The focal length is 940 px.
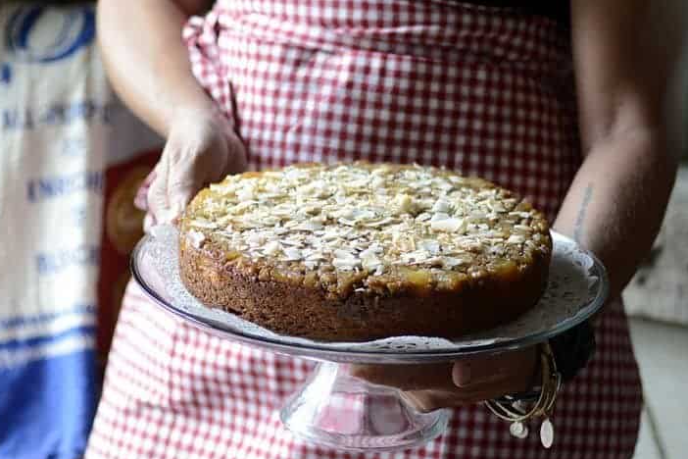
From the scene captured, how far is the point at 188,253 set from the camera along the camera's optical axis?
0.63m

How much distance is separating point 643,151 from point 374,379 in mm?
342

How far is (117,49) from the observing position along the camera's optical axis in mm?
973

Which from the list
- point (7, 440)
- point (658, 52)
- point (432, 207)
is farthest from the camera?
point (7, 440)

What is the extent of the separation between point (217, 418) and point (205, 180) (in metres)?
0.25

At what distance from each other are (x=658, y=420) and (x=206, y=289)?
1.13 m

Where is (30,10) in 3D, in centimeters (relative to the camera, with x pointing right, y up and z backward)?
(-44, 31, -132)

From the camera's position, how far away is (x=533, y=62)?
0.86m

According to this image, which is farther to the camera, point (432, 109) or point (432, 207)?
point (432, 109)

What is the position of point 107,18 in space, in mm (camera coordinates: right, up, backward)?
(-252, 224, -1001)

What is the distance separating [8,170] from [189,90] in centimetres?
44

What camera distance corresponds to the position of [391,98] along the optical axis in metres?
0.84

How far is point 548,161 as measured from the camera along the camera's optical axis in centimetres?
87

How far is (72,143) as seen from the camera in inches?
49.0

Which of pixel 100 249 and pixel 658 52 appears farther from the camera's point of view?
pixel 100 249

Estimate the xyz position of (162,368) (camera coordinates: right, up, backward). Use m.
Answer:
(-0.17, -0.13, -0.90)

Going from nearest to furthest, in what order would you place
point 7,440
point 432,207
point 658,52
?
point 432,207 < point 658,52 < point 7,440

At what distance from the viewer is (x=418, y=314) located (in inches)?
22.2

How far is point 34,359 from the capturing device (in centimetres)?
125

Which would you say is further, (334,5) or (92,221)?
(92,221)

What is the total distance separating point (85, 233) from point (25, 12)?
1.09 feet

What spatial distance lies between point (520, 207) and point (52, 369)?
781 millimetres

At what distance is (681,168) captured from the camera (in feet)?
4.89
